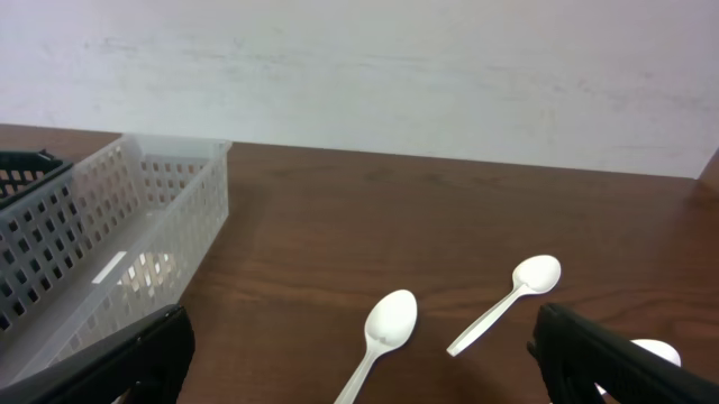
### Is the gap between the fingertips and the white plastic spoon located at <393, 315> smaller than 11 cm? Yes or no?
No.

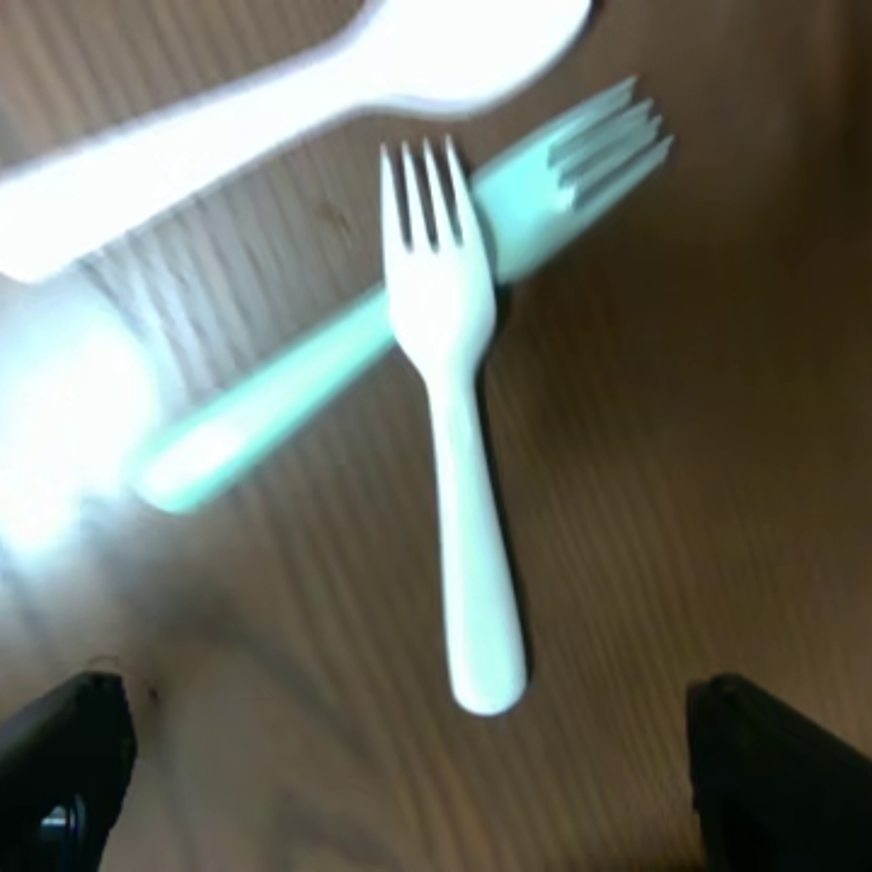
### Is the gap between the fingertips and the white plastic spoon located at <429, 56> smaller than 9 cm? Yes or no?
No.

